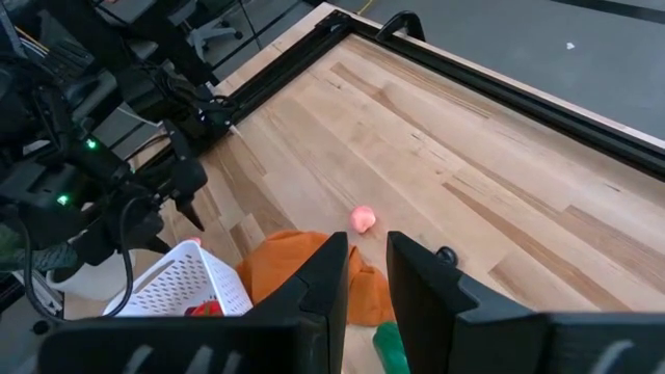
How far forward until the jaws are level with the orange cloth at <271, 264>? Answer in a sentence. In the pointing direction, the distance still to close between the jaws and the orange cloth at <271, 264> is 0.259 m.
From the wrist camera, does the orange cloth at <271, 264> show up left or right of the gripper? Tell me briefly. The orange cloth at <271, 264> lies to the gripper's left.
